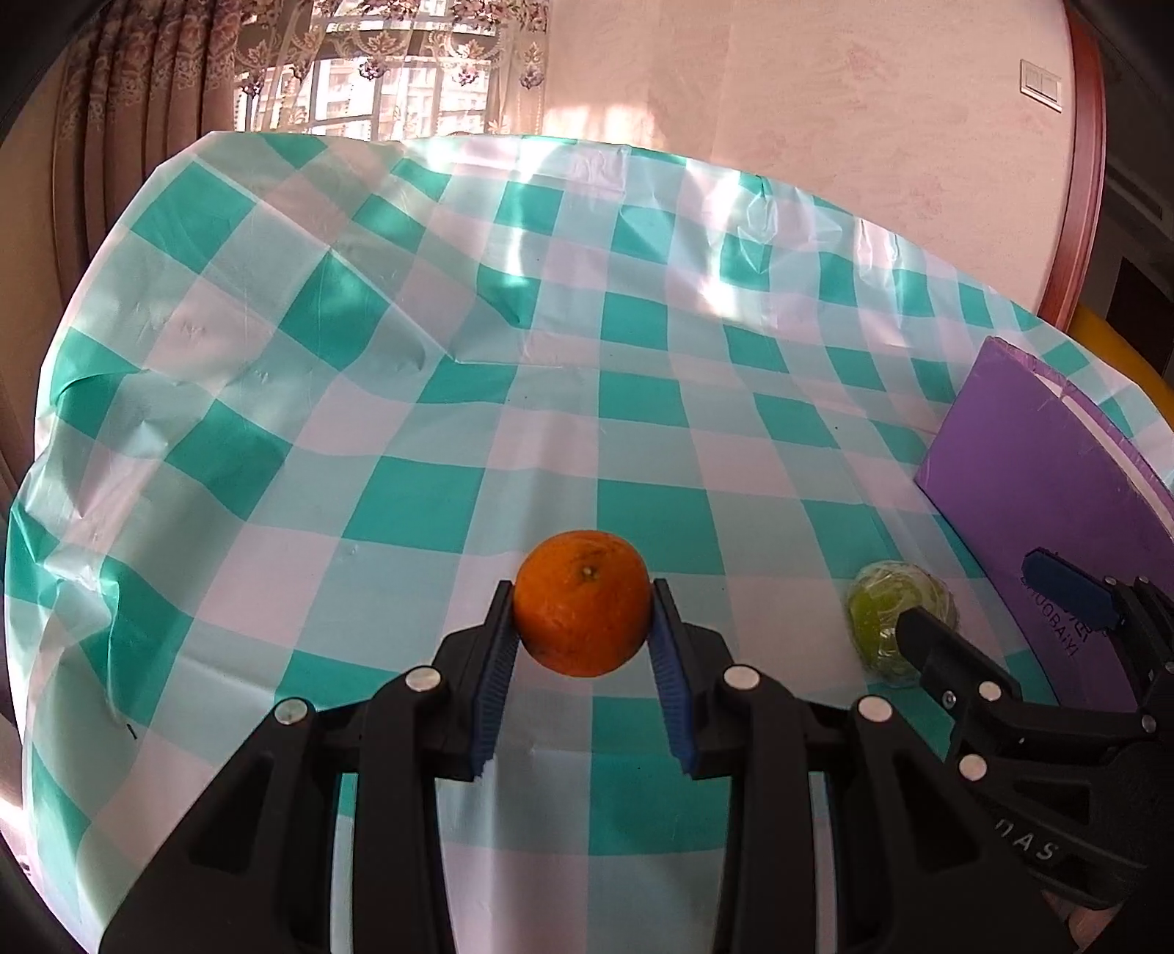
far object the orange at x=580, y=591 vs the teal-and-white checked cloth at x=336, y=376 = the teal-and-white checked cloth
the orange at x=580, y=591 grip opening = 3.3 cm
